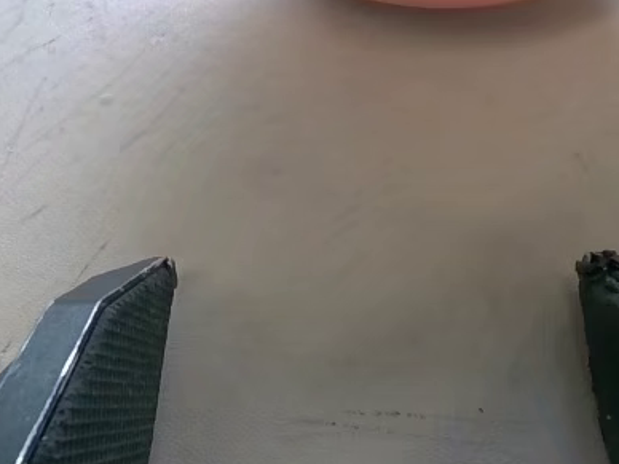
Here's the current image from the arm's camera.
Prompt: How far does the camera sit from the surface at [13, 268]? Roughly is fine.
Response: approximately 11 centimetres

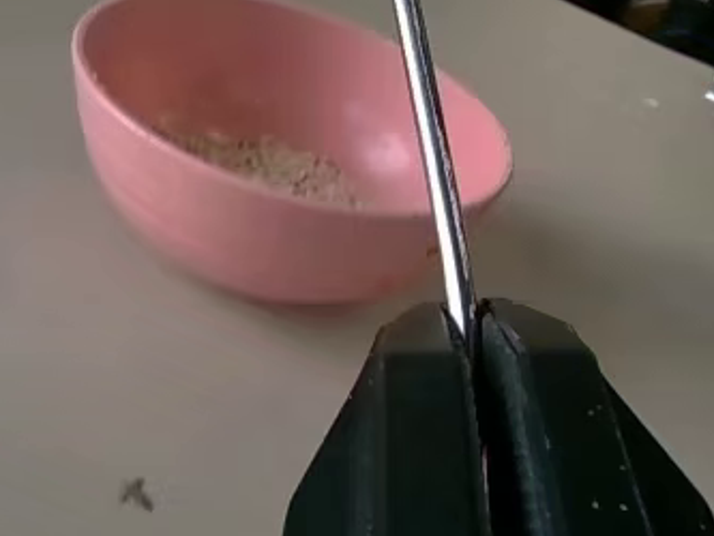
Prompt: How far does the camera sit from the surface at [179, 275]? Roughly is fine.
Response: approximately 25 centimetres

